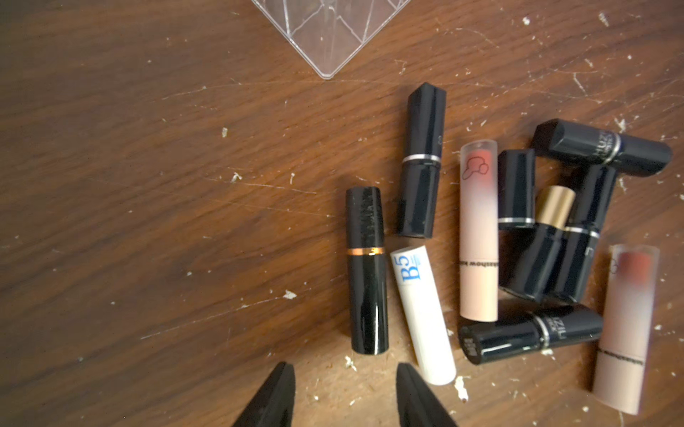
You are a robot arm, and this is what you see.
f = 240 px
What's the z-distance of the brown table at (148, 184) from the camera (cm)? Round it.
13 cm.

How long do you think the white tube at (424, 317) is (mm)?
70 mm.

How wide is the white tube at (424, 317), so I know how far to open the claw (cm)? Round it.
2 cm.

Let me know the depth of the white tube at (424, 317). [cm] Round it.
12 cm.

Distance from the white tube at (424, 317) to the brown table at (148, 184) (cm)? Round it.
16 cm.

